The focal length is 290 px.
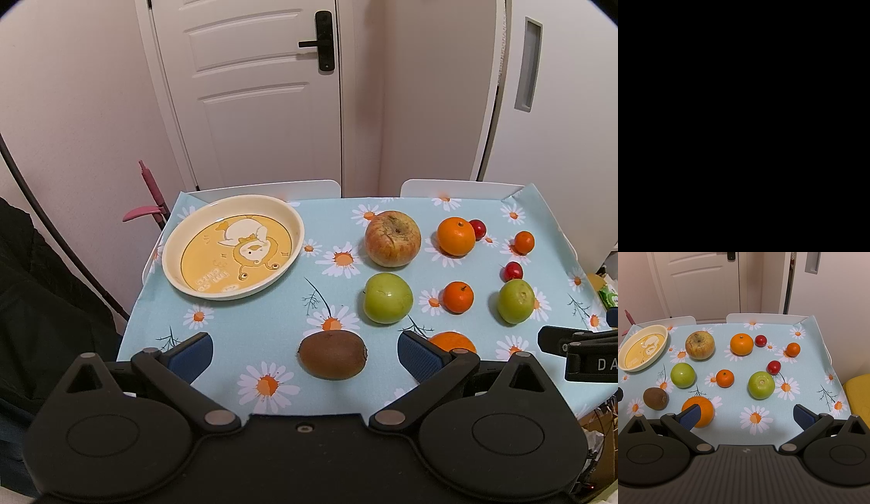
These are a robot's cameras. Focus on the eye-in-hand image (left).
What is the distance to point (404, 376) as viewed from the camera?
0.270 metres

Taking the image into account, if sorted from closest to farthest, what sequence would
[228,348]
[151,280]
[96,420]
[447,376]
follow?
[96,420]
[447,376]
[228,348]
[151,280]

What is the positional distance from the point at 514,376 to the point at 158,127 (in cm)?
142.2

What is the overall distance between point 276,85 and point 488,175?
0.944m

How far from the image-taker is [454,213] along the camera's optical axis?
1.435 ft

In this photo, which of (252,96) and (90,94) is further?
(252,96)

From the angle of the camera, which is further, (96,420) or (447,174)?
(447,174)

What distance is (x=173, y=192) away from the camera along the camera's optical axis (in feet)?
4.213

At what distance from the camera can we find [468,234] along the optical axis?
34.9cm

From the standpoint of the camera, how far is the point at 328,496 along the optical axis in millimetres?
40

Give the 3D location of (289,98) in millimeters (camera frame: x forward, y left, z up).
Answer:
(1092, 69, 734)

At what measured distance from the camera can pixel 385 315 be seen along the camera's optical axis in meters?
0.288

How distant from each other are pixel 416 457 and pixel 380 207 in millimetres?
438

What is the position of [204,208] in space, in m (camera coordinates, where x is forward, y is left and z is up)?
(0.434, 0.161, 0.096)

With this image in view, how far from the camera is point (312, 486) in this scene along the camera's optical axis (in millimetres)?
42

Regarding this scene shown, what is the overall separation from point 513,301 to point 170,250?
1.488 ft

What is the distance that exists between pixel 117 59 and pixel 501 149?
1250 mm

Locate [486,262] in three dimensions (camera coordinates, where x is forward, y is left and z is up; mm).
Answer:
(365, -264, 11)

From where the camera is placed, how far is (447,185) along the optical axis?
0.446 meters

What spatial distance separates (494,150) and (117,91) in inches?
46.79

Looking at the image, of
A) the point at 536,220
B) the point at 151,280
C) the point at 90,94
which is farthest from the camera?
the point at 90,94

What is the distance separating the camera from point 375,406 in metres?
0.253

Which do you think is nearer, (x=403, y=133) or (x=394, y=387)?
(x=394, y=387)
